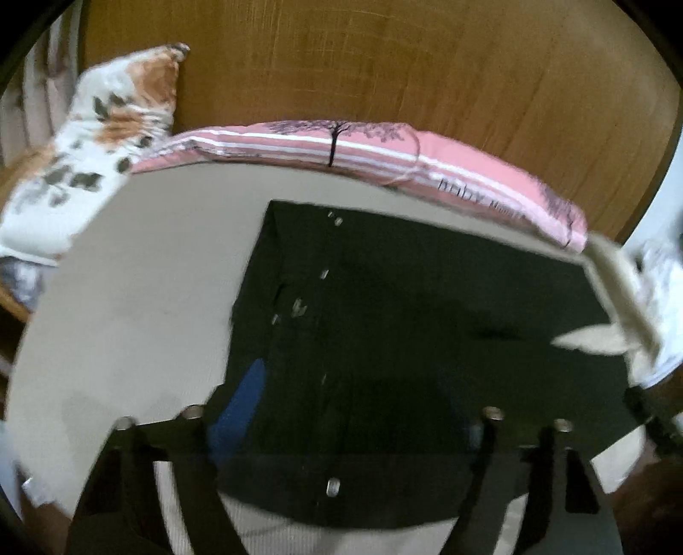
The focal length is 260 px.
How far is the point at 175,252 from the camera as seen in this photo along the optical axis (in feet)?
1.022

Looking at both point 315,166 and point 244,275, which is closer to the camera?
point 244,275

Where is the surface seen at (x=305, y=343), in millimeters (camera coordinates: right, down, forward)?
(-37, 55, 261)

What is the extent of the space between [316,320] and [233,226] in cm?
19.4

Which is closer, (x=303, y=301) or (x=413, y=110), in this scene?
(x=303, y=301)

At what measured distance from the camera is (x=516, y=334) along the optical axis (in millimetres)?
331

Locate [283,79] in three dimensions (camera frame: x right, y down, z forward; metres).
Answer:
(-0.127, -0.457, 0.429)

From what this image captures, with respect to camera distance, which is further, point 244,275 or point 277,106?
point 277,106

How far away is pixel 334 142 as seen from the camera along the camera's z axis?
39.2 cm

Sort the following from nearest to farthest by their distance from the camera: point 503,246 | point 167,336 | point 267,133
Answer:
point 167,336, point 267,133, point 503,246

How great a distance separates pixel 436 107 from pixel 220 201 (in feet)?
1.606

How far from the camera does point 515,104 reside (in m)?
0.390

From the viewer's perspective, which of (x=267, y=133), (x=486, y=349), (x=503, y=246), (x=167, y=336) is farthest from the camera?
(x=503, y=246)

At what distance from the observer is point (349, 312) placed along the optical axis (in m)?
0.284

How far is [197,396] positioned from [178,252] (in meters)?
0.196

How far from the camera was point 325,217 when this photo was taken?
1.171 feet

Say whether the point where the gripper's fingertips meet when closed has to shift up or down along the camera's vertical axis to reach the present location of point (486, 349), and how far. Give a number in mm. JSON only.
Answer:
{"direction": "down", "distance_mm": 43}

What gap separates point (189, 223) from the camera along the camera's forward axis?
34.0cm

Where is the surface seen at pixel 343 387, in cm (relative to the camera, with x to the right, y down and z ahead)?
(0.1, 9.6, 24.3)

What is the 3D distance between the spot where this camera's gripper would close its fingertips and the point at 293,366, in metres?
0.135

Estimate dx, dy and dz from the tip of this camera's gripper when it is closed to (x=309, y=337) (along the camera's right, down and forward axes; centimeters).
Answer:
(-3.3, 1.5, 13.4)

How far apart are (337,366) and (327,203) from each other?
0.261m

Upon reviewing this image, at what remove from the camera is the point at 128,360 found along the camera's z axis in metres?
0.228

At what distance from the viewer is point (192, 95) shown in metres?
0.433

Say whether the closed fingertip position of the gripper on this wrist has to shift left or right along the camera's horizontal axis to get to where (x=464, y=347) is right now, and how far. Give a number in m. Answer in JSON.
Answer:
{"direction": "right", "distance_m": 0.149}

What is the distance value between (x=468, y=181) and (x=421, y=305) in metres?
0.281

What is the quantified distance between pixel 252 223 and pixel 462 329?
1.050 ft
